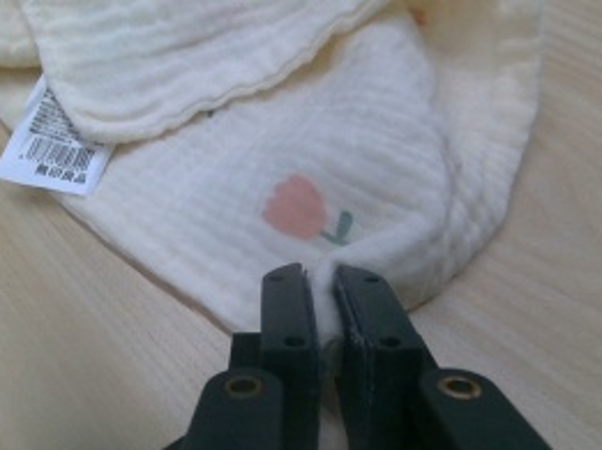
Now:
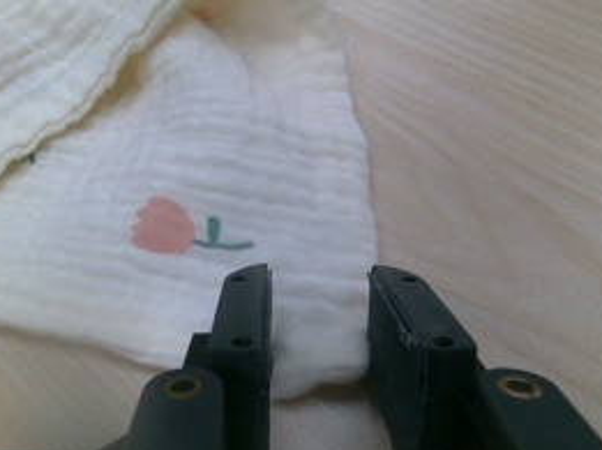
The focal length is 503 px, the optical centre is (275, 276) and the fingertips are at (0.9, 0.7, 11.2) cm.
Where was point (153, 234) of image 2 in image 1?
[283, 213]
